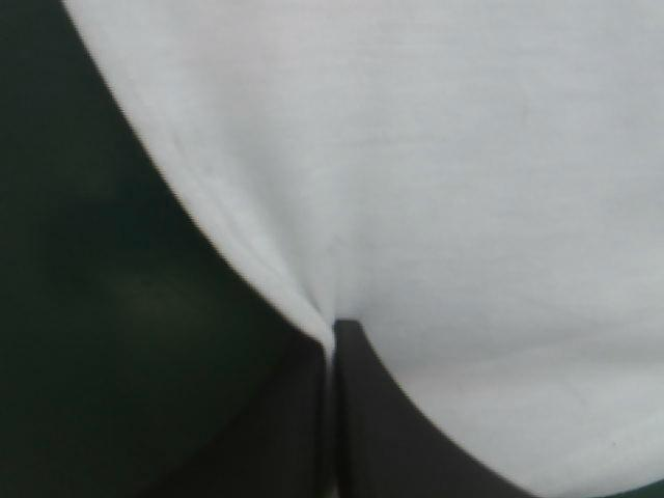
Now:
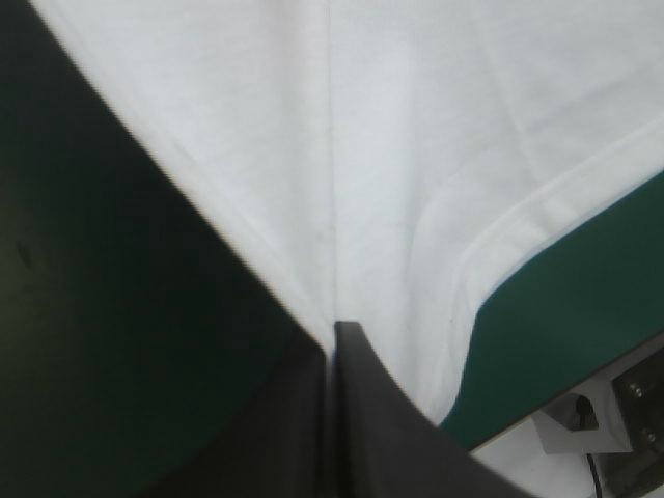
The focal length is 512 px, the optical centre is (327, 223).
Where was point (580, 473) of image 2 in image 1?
out of view
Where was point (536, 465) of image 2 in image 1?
out of view
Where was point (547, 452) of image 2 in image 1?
out of view
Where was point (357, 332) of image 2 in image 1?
on the gripper
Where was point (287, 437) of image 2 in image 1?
on the gripper
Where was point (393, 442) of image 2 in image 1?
on the gripper
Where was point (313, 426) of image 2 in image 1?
on the gripper
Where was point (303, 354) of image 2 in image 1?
on the gripper
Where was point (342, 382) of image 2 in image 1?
on the gripper
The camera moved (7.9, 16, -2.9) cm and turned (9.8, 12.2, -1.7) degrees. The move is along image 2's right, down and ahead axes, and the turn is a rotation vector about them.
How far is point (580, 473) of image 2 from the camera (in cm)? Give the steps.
Same point in image 1: out of view, so can't triangulate
Depth by eye ≈ 46.3 cm
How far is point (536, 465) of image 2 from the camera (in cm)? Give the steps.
Same point in image 1: out of view, so can't triangulate
Depth by eye ≈ 45.4 cm
